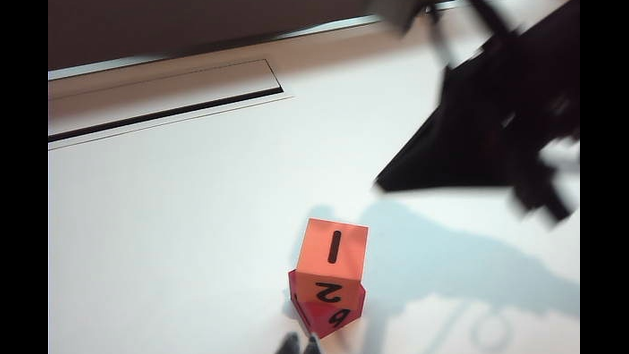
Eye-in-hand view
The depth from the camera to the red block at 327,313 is 0.343 metres.
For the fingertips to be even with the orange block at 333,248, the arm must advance 0.193 metres.
